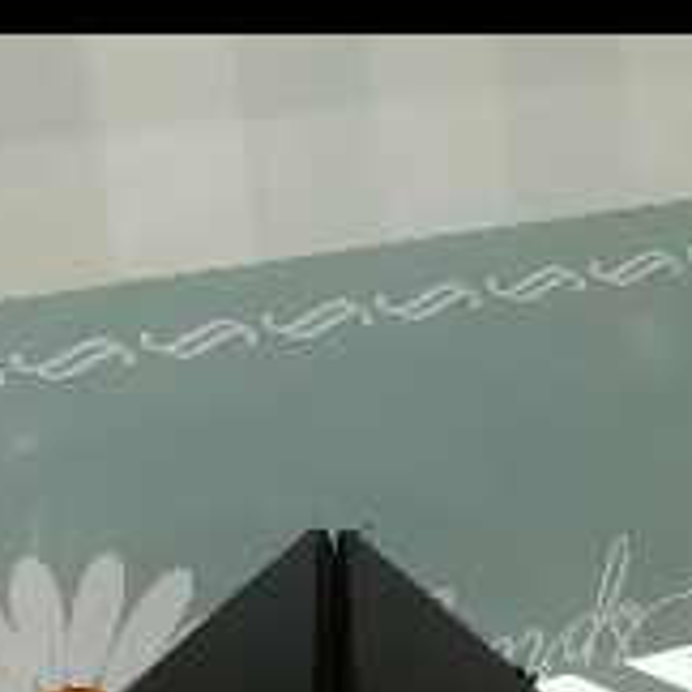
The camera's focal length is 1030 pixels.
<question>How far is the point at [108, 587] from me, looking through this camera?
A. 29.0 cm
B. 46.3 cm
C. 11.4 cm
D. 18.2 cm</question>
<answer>A</answer>
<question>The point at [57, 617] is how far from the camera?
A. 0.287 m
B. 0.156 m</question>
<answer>A</answer>
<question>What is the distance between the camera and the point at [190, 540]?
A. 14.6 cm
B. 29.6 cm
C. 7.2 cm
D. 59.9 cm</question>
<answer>B</answer>
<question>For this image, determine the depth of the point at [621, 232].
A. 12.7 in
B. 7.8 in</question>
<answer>A</answer>
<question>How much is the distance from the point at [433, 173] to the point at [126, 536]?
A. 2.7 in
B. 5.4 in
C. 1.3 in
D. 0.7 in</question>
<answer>B</answer>
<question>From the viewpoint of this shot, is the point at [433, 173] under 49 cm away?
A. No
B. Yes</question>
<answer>B</answer>
